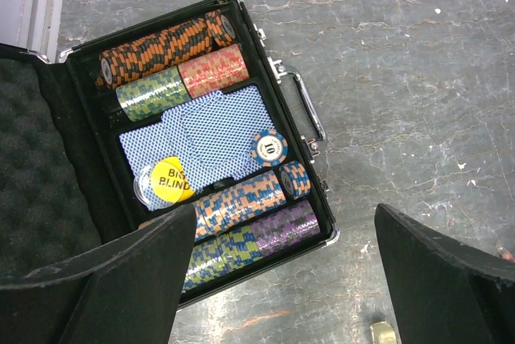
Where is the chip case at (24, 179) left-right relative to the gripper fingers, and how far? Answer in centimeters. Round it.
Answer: 23 centimeters to the left to line up with the chip case at (24, 179).
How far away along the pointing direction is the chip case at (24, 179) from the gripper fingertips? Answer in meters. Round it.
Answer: Roughly 0.09 meters.
